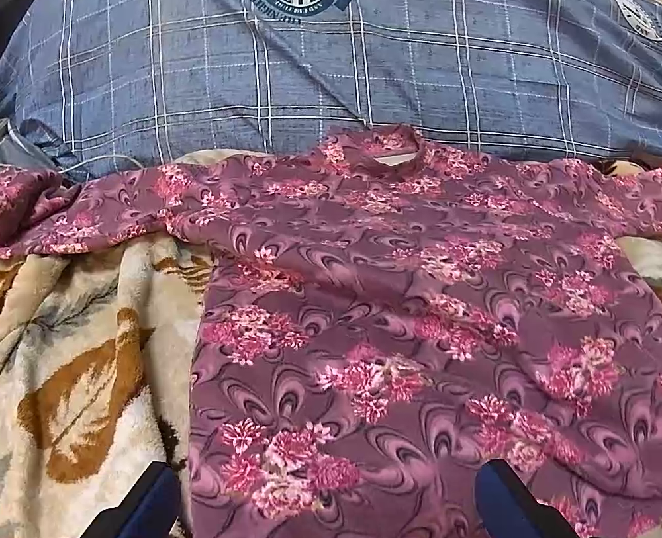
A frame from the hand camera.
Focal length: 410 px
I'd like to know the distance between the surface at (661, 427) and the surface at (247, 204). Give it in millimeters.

484 millimeters

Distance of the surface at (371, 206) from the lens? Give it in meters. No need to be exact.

0.51 meters

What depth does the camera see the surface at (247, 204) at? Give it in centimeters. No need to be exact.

49 centimeters

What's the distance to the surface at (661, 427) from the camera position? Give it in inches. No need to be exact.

9 inches

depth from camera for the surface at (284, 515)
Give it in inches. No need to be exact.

9 inches

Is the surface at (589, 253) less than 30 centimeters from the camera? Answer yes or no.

No

